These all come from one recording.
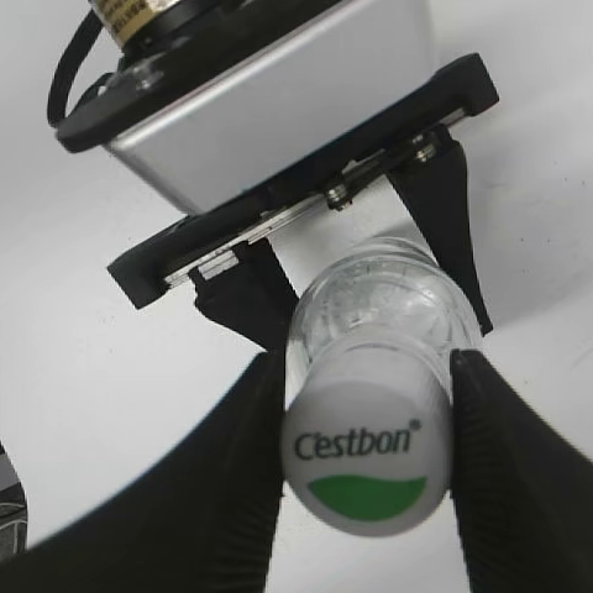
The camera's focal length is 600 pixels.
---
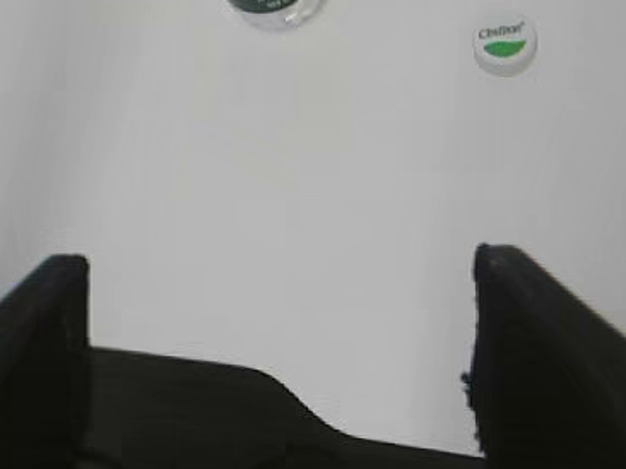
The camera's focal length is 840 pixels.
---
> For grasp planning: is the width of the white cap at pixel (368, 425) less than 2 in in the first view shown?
yes
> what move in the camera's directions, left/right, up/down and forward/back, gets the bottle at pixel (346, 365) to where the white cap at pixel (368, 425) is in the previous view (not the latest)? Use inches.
right by 0.2 in; down by 0.4 in; back by 0.2 in
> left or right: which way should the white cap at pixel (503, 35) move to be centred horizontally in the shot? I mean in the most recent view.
left
